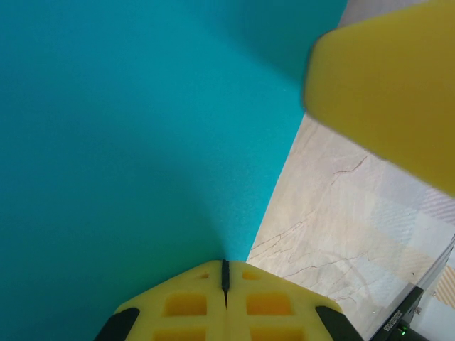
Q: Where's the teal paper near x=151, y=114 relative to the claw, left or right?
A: Left
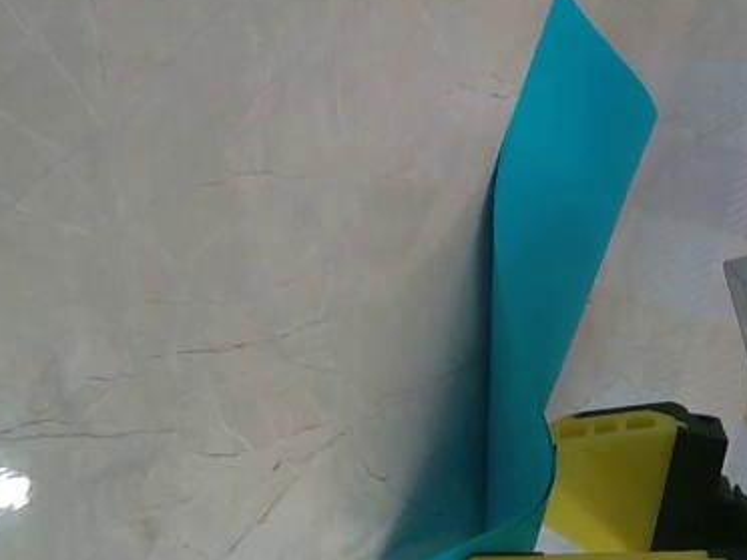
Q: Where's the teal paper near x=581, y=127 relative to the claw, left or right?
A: Right
